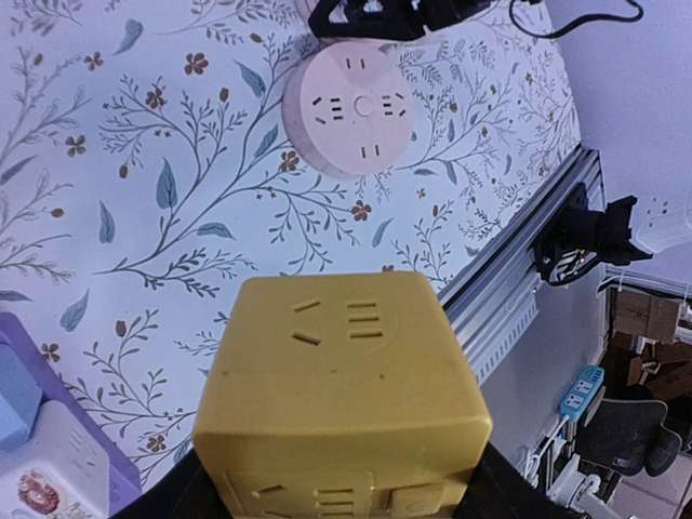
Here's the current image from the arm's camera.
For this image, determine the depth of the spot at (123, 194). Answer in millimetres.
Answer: I'd estimate 199 mm.
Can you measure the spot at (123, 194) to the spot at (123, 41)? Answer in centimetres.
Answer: 10.0 cm or so.
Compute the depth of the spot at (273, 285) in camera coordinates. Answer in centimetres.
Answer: Somewhere near 10.3 cm.
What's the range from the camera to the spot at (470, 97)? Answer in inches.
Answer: Around 13.9 in.
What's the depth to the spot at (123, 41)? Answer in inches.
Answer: That's 7.0 in.
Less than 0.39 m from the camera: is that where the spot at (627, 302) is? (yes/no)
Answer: No
